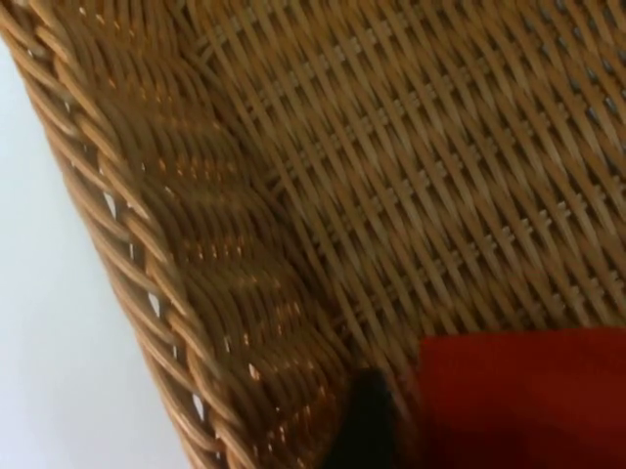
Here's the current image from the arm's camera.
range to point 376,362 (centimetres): 17.0
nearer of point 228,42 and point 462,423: point 462,423
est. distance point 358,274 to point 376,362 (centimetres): 2.6
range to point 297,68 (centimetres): 18.8
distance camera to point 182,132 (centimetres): 16.6
